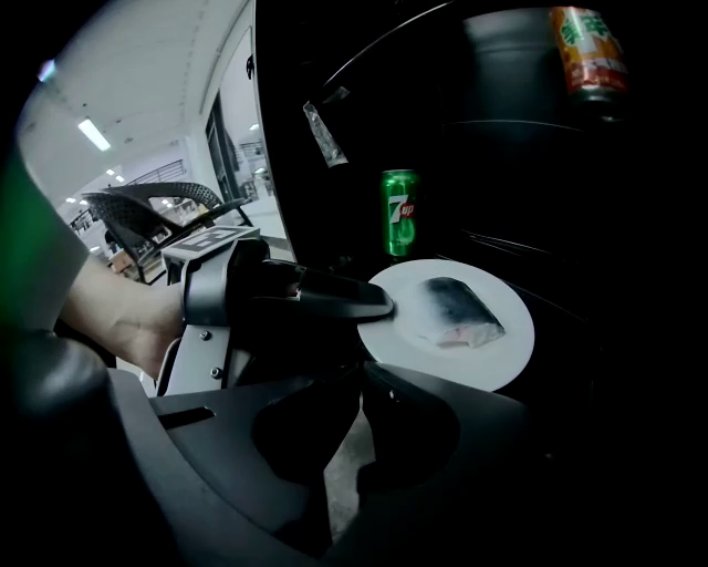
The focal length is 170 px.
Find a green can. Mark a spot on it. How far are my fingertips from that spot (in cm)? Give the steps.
Where the fingertips would meet: pixel (352, 361), depth: about 10.7 cm
Green can: pixel (399, 184), depth: about 16.3 cm
Ahead = object depth - fingertip depth = 16.3 - 10.7 = 5.6 cm
Right of the fingertips: about 4.7 cm
Down from the fingertips: about -15.8 cm
Total distance = sqrt(ahead^2 + right^2 + down^2) = sqrt(5.6^2 + 4.7^2 + (-15.8)^2) = 17.4 cm
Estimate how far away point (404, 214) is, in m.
0.177
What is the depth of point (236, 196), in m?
2.135
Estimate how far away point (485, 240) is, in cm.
24.9
